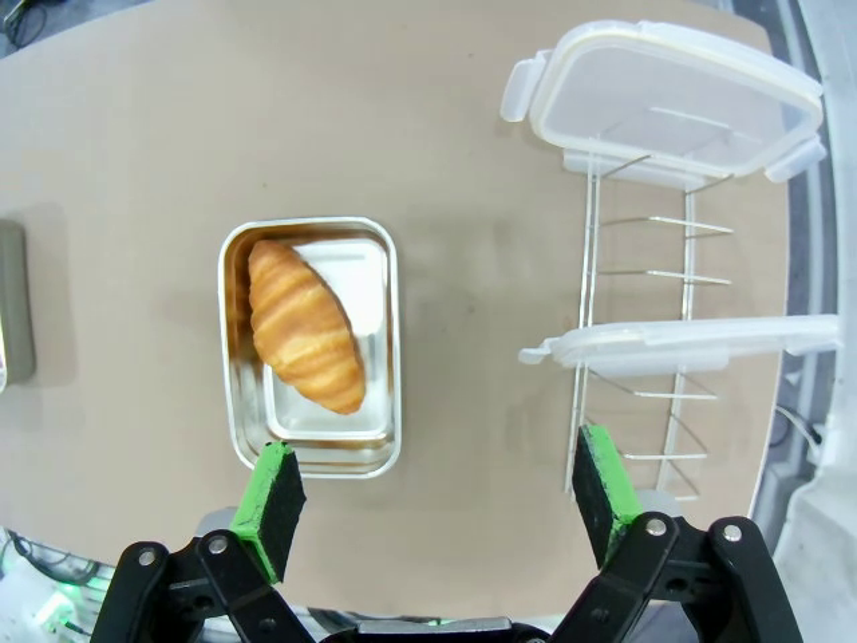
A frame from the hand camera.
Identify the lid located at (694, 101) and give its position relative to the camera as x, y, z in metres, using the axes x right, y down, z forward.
(0.162, -0.141, 0.243)

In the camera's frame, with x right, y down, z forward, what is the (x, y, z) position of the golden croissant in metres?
(-0.088, -0.003, 0.335)

